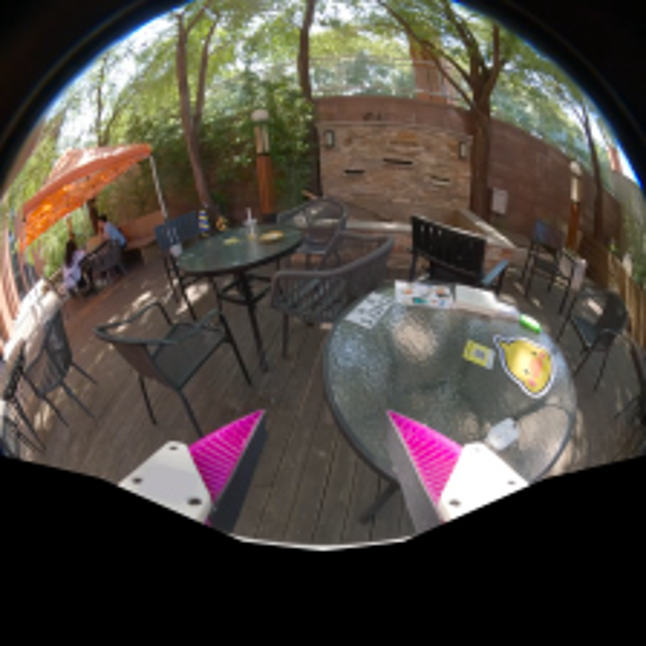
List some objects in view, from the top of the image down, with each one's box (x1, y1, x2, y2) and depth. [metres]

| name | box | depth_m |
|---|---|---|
| lamp post | [251, 110, 274, 219] | 2.462 |
| black metal chair | [156, 211, 202, 320] | 1.992 |
| black metal chair | [410, 216, 508, 294] | 1.207 |
| gray wicker chair | [271, 231, 395, 358] | 0.986 |
| white book | [453, 286, 519, 320] | 0.750 |
| white paper sheet | [346, 294, 392, 329] | 0.775 |
| black metal chair | [95, 300, 251, 435] | 1.085 |
| green object | [519, 314, 542, 335] | 0.637 |
| yellow cartoon mouse pad | [493, 335, 554, 398] | 0.533 |
| yellow card | [464, 340, 493, 369] | 0.586 |

